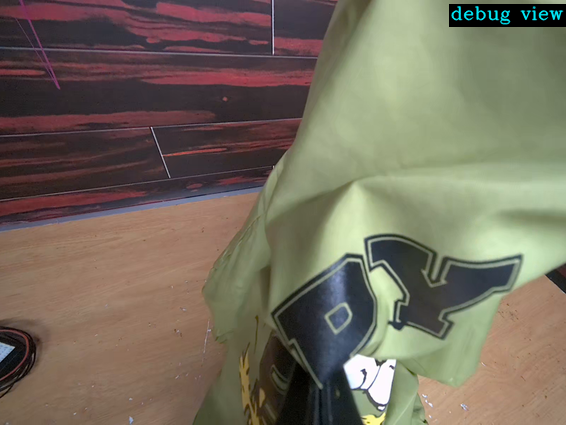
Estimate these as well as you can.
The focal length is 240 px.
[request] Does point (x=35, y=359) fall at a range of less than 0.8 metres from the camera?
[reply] Yes.
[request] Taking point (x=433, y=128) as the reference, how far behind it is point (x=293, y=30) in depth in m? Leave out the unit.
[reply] 0.37
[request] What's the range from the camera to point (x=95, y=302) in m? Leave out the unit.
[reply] 0.41
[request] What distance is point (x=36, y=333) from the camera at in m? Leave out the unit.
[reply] 0.38
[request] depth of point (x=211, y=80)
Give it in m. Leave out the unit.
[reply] 0.45
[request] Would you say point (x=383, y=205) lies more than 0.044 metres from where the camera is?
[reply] Yes.
